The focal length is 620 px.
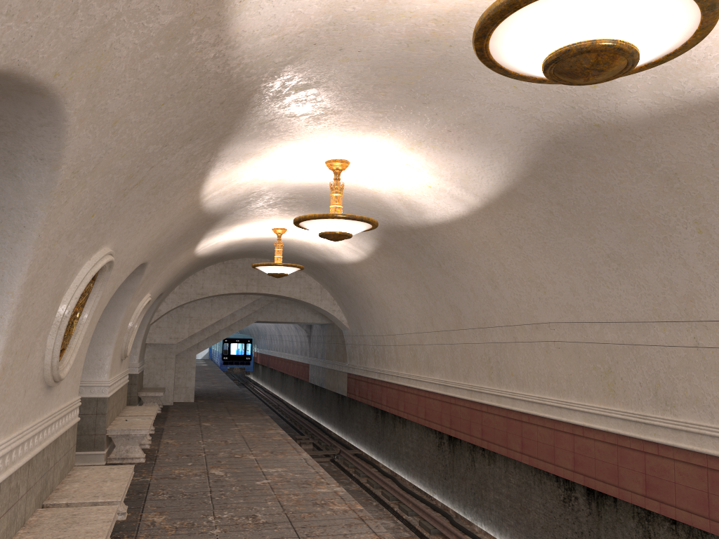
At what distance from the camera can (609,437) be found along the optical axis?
6.80 m

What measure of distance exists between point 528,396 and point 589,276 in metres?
2.40

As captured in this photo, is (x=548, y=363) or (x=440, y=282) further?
(x=440, y=282)

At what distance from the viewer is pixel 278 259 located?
1194 cm

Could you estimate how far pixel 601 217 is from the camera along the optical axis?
5.93 metres

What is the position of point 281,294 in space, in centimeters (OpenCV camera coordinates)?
(-210, 67, 1668)

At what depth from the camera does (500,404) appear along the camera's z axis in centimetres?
912

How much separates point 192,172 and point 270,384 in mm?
29538

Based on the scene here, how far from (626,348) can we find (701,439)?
1.17 m

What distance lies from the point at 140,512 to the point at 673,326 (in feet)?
18.9

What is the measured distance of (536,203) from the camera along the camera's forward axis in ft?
21.5

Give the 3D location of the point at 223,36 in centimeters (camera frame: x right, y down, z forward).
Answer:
(-73, -125, 335)

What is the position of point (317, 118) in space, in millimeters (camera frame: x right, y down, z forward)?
(-394, -1403, 5772)

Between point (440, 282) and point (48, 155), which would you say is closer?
point (48, 155)

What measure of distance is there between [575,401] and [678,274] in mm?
2444

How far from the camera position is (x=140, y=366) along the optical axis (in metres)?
15.8

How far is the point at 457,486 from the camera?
35.0 ft

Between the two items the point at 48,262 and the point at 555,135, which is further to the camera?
the point at 555,135

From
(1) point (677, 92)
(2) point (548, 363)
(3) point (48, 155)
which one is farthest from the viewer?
(2) point (548, 363)

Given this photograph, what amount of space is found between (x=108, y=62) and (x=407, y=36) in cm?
227

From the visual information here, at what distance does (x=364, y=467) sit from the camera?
1352 cm

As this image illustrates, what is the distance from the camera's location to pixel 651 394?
6185mm

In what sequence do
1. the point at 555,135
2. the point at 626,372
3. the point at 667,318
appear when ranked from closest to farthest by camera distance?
1. the point at 555,135
2. the point at 667,318
3. the point at 626,372
